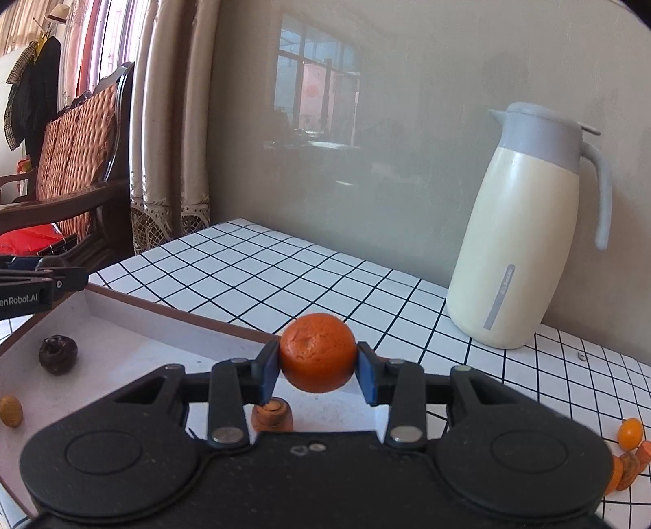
How far into the scene is the grey lid at pixel (x=542, y=140), counting from the camera? (Unit: inches) Number only.
=> 8.6
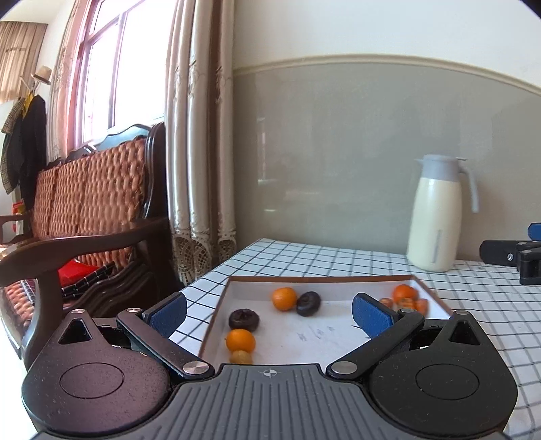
How far into the scene is pixel (x=174, y=314), counting from the camera? (Unit: inches) Number only.
=> 4.6
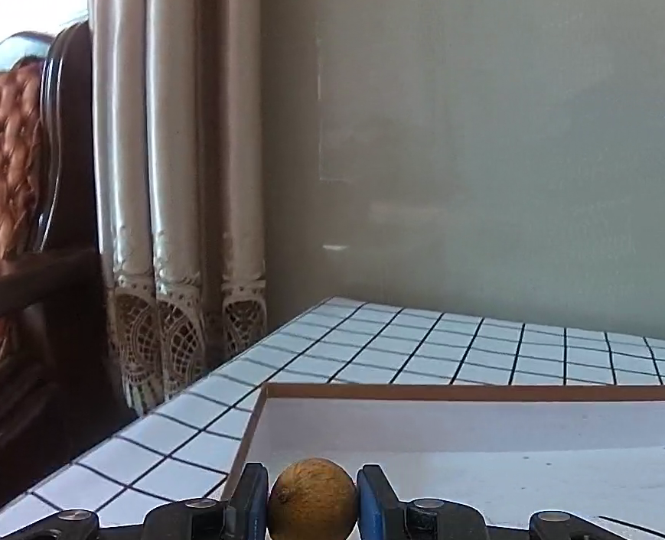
How far into the scene is pixel (x=14, y=317), counting from the camera? (Unit: inches) Number only.
=> 27.2
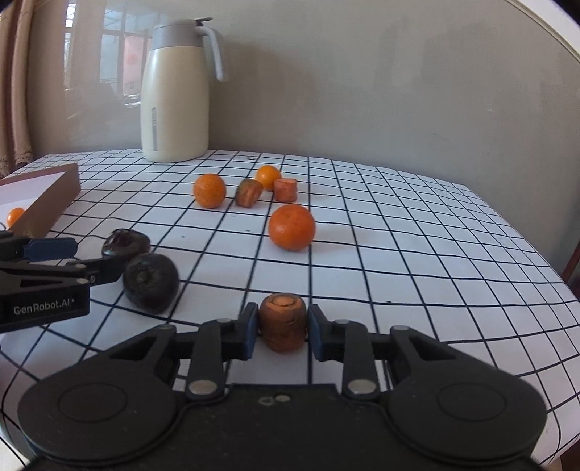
How far into the scene is the short carrot stub at pixel (x=284, y=322), counting from the camera? (Unit: inches) Number only.
=> 5.2
